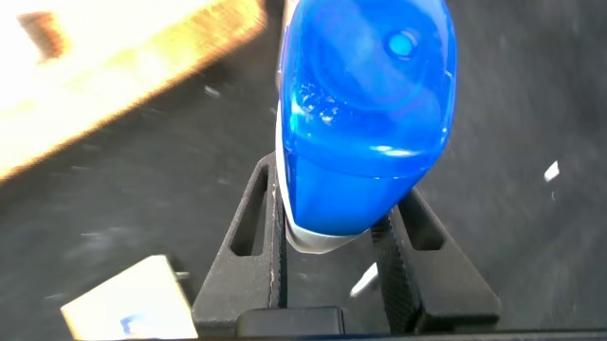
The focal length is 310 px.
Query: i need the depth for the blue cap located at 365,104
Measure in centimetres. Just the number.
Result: 5.1
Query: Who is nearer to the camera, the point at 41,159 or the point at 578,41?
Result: point at 41,159
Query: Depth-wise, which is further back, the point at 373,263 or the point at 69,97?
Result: point at 373,263
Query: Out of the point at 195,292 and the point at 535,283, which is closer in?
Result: point at 195,292
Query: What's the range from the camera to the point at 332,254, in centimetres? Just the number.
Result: 24.1
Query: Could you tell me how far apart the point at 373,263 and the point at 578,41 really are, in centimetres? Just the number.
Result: 33.5
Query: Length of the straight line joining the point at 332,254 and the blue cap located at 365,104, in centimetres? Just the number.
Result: 20.6
